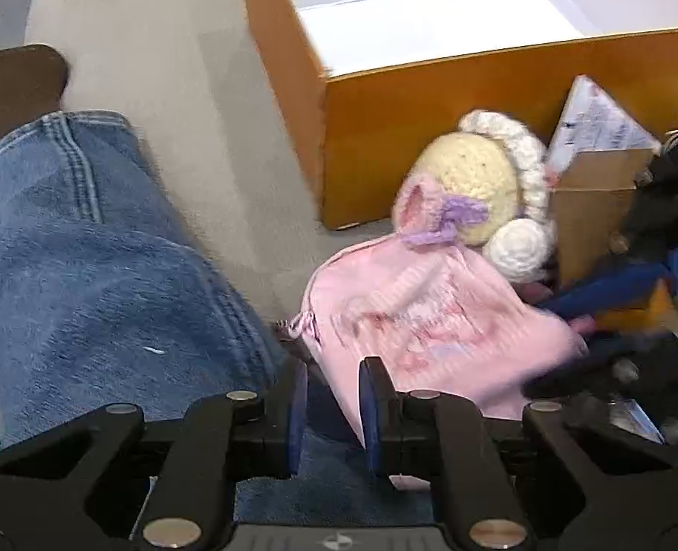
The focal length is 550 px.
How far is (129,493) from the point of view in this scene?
0.261ft

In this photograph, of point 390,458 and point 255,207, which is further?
point 255,207

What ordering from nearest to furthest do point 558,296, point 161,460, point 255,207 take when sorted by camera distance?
point 161,460, point 558,296, point 255,207

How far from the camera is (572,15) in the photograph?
16.00 inches

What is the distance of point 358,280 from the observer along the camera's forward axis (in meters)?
0.222

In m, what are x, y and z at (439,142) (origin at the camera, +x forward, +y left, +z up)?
(0.235, -0.044, 0.058)

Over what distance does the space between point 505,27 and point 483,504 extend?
0.410 m

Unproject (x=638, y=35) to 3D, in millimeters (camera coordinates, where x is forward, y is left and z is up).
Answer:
(238, -156, 121)

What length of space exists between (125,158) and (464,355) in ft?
0.744

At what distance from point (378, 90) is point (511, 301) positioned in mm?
101

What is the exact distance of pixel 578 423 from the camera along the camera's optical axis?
3.52 inches

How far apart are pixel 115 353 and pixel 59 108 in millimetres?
288

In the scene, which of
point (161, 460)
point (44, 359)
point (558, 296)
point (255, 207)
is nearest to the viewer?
point (161, 460)

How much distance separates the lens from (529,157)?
0.224m

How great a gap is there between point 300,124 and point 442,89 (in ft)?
0.296

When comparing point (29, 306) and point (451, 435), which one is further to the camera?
point (29, 306)

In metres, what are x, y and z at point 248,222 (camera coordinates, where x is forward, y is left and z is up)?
(0.324, 0.053, 0.031)

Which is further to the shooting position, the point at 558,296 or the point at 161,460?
the point at 558,296

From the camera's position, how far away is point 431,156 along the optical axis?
23.4 centimetres

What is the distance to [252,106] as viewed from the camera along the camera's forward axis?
0.368 meters

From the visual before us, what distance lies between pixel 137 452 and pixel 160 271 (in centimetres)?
12.7

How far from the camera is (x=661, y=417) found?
131mm

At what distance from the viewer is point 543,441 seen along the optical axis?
0.269 feet
